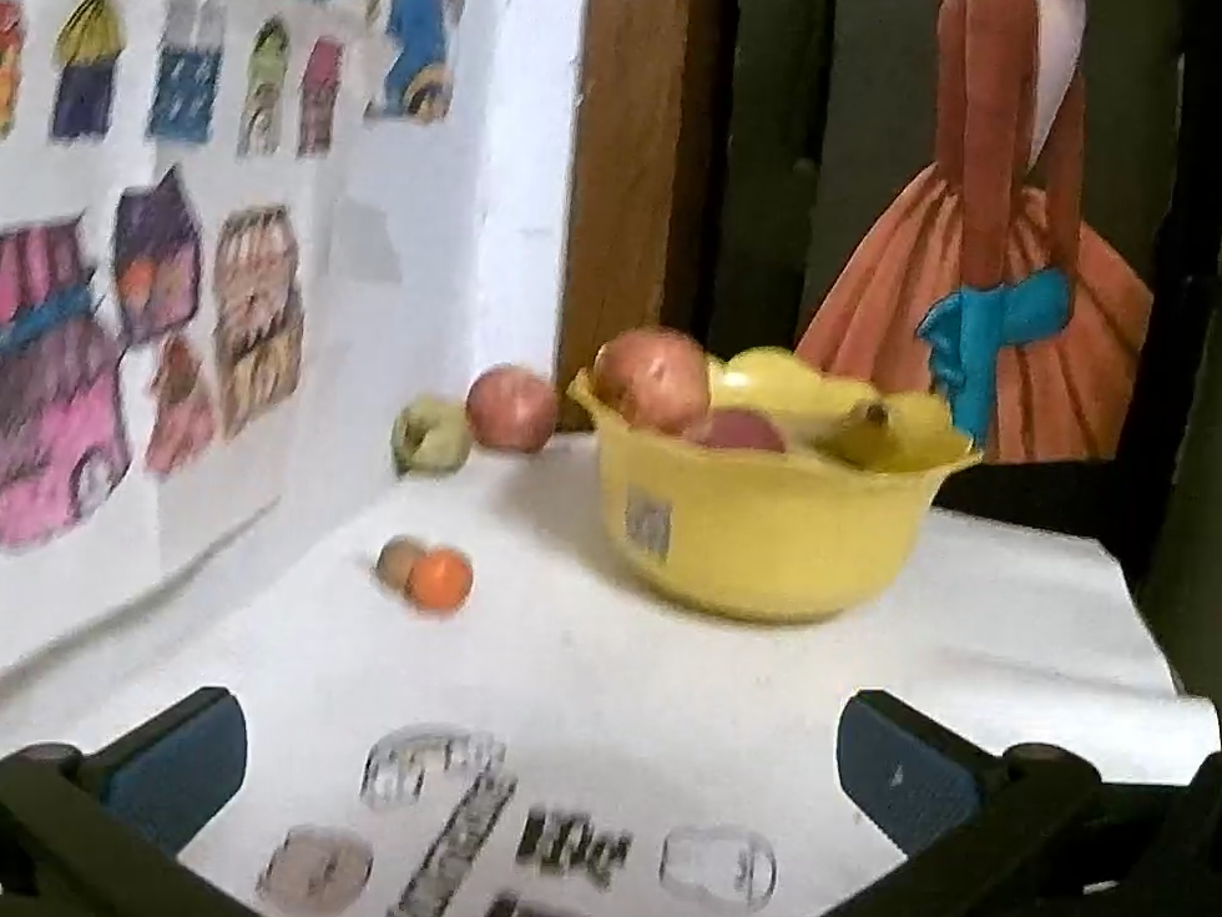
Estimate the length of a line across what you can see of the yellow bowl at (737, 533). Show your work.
Real size ≈ 19.2 cm
Opposite edges: (603, 509), (979, 458)
Apparent size = √((979 − 603)² + (509 − 458)²) = 379 px
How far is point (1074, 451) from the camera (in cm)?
110.8
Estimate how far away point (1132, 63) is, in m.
0.931
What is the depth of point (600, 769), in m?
0.337
